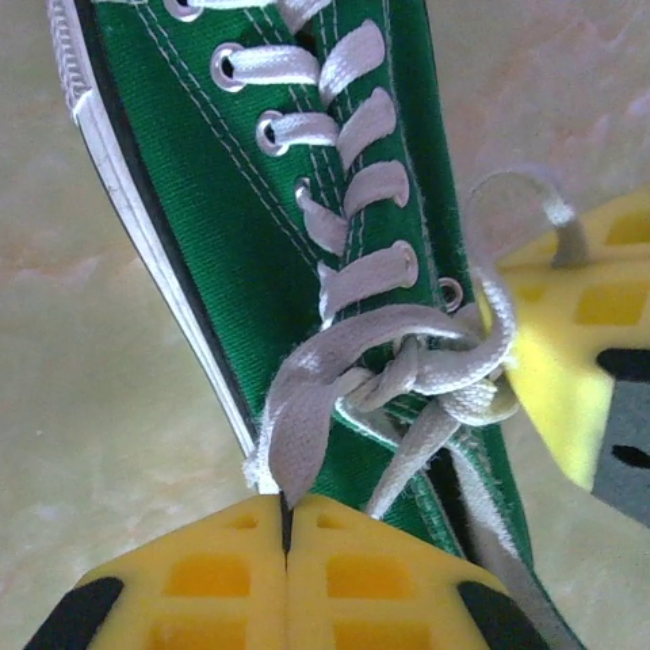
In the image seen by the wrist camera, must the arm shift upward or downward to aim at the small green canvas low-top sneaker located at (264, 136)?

up

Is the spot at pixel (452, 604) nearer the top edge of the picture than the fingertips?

no

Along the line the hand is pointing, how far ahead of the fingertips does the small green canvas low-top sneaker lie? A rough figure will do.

6 cm

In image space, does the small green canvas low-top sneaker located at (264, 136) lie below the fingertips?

no

